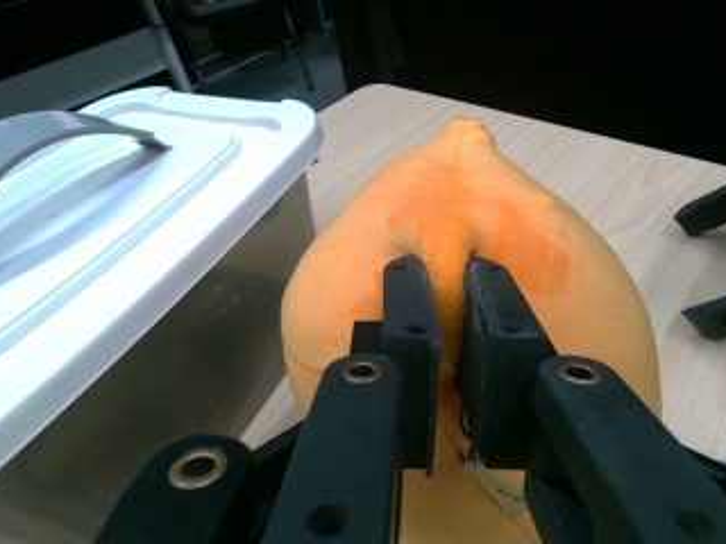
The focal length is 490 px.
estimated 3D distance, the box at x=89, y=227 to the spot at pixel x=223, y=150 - 7 centimeters
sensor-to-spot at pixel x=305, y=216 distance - 28 centimeters
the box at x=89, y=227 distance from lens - 21 centimeters
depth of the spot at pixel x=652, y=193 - 37 centimeters
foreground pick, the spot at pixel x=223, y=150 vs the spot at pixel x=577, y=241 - the spot at pixel x=577, y=241
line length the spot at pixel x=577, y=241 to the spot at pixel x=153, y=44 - 212 centimeters
